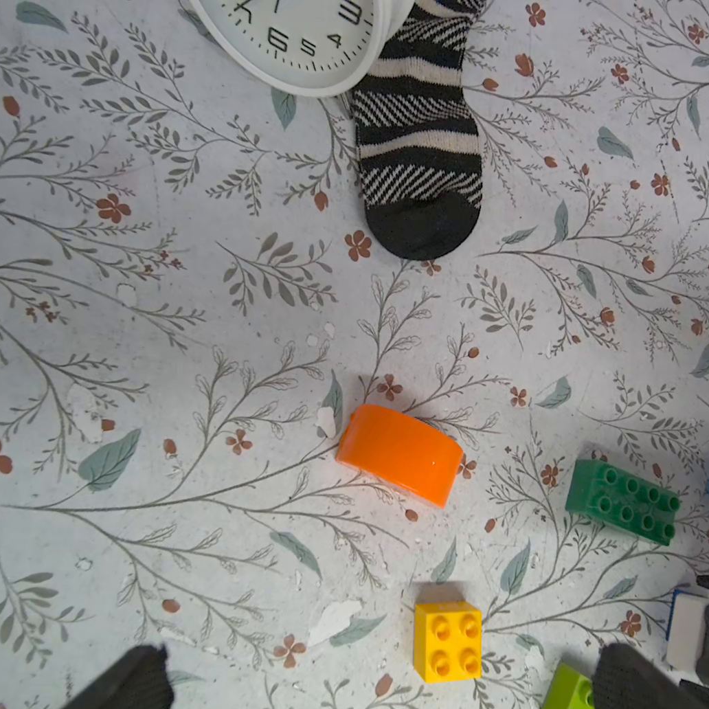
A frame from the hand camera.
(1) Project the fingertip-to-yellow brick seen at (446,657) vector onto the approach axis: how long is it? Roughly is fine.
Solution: around 0.09 metres
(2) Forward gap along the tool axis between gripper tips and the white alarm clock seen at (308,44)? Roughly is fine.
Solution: around 0.23 metres
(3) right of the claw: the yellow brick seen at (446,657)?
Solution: yes
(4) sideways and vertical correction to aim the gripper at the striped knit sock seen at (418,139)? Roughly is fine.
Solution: 0.01 metres to the right; 0.10 metres up
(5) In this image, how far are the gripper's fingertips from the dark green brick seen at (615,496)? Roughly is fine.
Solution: around 0.22 metres
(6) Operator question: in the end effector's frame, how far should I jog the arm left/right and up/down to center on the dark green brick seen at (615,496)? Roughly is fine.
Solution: 0.13 metres to the right; 0.08 metres down
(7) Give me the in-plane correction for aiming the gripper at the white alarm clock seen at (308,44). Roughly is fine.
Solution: 0.04 metres to the left; 0.14 metres up
